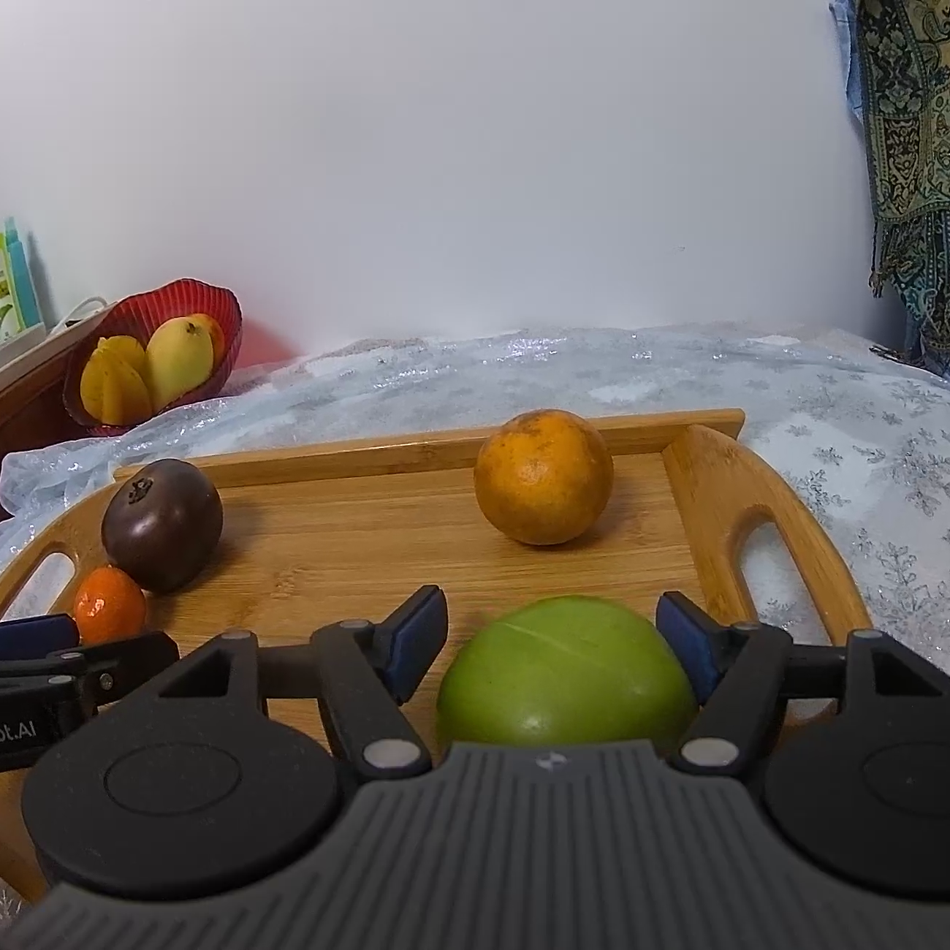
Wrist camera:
Operator: Rotating the picture 90 degrees counterclockwise, which would sit farther left, the tangerine at (545,466) or the green fruit at (565,671)?
Robot: The tangerine
Operator: Suppose you list the objects from nearest to farthest relative to the camera. Is the green fruit at (565,671) listed later than the tangerine at (545,466)?
Robot: No
Operator: If the camera's far clipping plane were pulled steadily inward, which of the green fruit at (565,671) or the tangerine at (545,466) would get clipped first?
Robot: The tangerine
